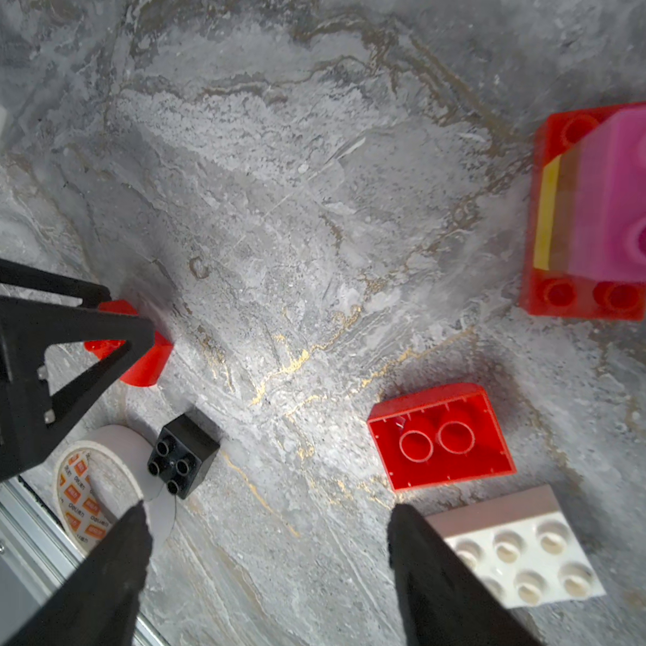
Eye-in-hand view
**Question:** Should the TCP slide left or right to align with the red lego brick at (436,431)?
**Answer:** right

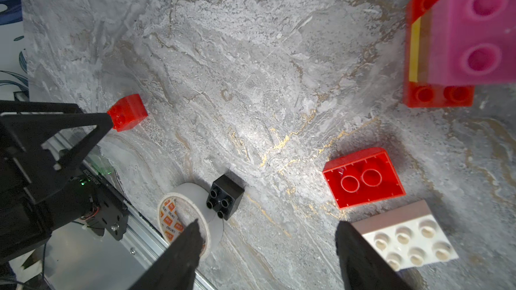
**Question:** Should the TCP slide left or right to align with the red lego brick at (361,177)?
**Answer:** right

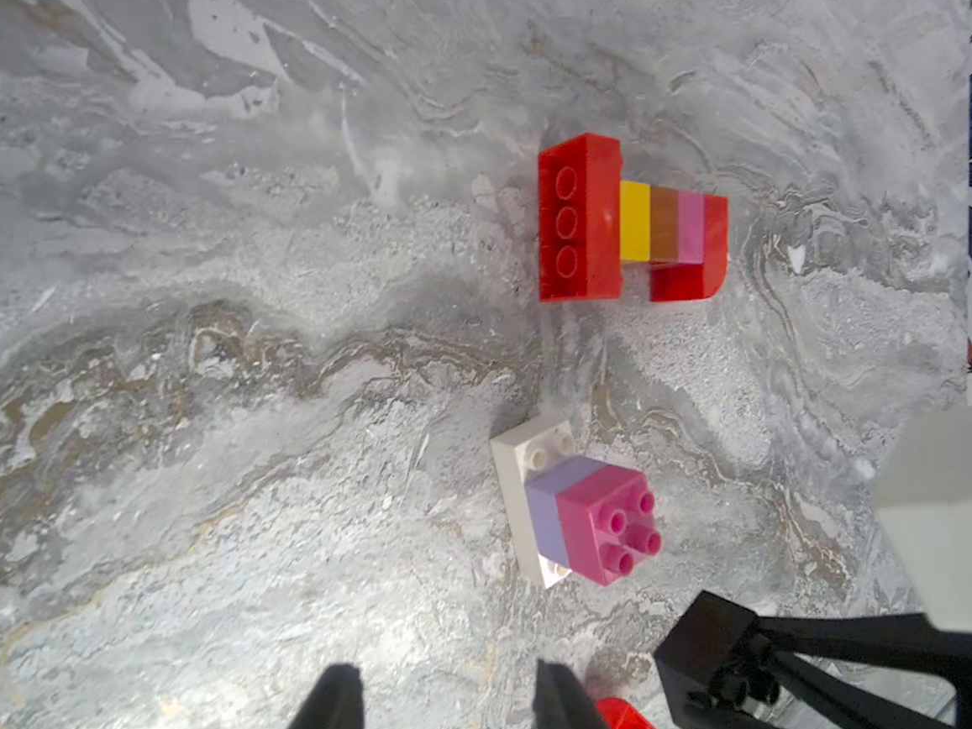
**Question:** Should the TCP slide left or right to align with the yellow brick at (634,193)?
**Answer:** right

